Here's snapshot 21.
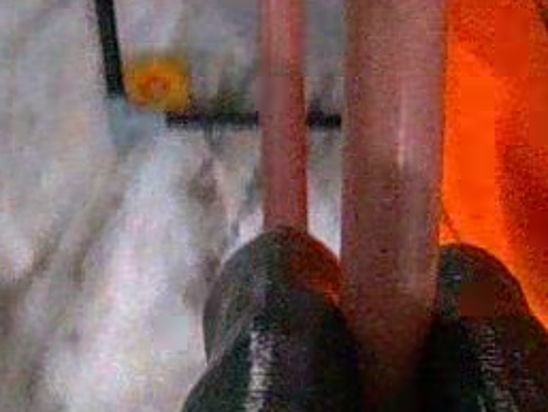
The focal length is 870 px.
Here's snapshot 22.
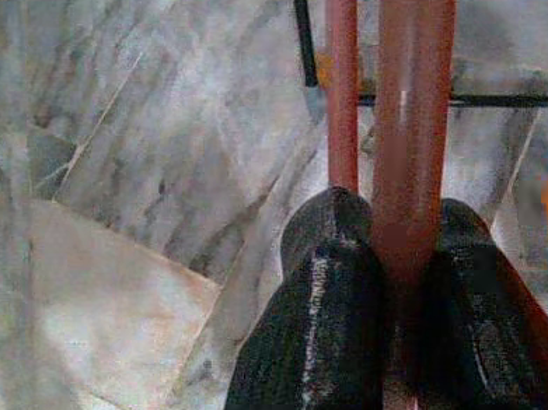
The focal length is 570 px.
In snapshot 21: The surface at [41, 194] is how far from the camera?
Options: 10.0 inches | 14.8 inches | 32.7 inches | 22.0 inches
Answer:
32.7 inches
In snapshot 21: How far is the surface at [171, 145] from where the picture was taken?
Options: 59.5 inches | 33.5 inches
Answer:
33.5 inches
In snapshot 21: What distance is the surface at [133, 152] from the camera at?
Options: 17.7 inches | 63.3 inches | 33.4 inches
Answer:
33.4 inches
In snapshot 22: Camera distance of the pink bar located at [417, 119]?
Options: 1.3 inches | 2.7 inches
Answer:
2.7 inches
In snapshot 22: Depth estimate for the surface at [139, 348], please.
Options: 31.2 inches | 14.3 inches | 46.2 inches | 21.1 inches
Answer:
31.2 inches
